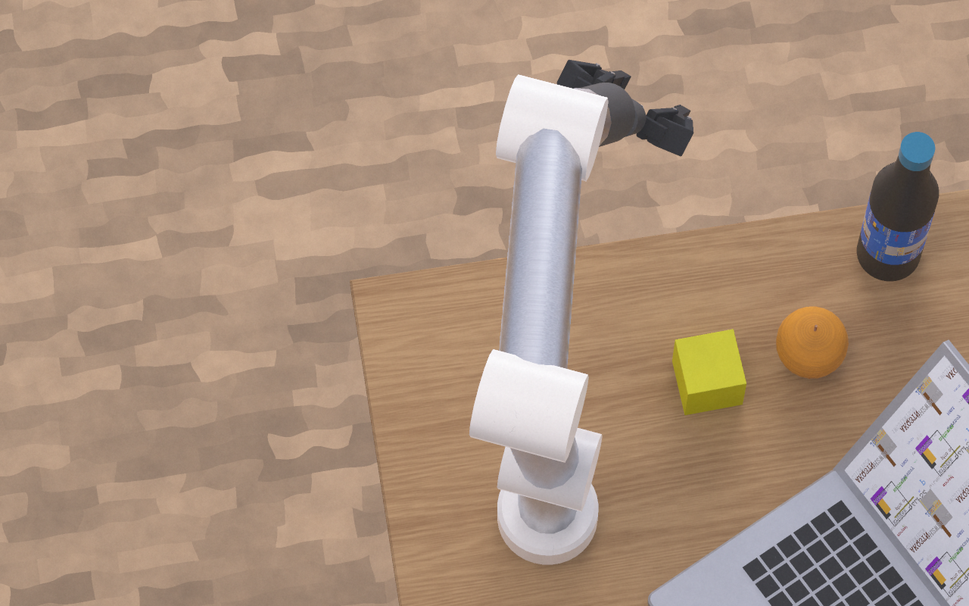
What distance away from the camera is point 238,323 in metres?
3.855

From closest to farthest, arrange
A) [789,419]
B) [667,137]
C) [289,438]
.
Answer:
[667,137]
[789,419]
[289,438]

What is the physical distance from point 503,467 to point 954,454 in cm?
39.9

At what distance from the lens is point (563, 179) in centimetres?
257.4

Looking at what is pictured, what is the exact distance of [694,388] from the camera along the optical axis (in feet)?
9.669

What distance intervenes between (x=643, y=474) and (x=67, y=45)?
1.300 meters

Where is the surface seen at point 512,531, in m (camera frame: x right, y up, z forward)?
(0.025, -0.204, 2.917)

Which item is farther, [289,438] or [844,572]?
[289,438]

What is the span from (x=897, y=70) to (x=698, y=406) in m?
1.109

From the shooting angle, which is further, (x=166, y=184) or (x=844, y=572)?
(x=166, y=184)

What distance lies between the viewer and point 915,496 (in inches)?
114.12

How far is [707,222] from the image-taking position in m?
3.901

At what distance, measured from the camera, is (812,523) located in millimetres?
2941

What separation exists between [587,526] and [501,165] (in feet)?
3.538

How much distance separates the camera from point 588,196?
3915 millimetres

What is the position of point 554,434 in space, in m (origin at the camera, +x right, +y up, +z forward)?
(0.052, -0.098, 2.447)

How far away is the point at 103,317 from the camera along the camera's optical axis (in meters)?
3.858
